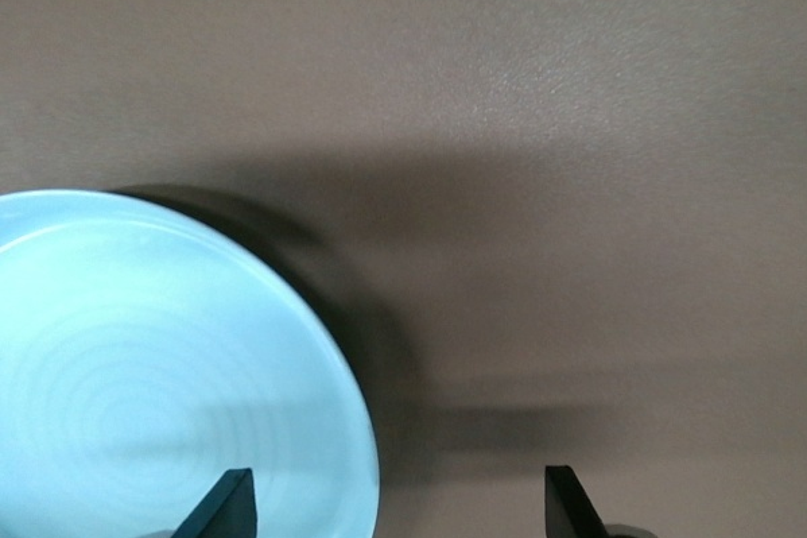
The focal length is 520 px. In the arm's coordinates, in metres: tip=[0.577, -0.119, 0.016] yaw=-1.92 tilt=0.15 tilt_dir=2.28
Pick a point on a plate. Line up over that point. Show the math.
Plate: pixel (166, 364)
Going straight down, the gripper lands at: (409, 436)
Error right in the picture: about -0.086 m
Error up in the picture: about 0.027 m
Picture right, in the arm's axes = (cos(yaw), sin(yaw)) = (cos(-1.92), sin(-1.92)) = (-0.342, -0.940)
Picture up, in the arm's axes = (-sin(yaw), cos(yaw)) = (0.940, -0.342)
Move = error right * picture right + error up * picture up = -0.086 * (-0.342, -0.940) + 0.027 * (0.940, -0.342) = (0.055, 0.072) m
Target = tip + move = (0.577, -0.119) + (0.055, 0.072) = (0.632, -0.047) m
Distance to move = sqrt(0.055^2 + 0.072^2) = 0.091 m
Already lined up (within 0.02 m)? 0.091 >= 0.02, so no
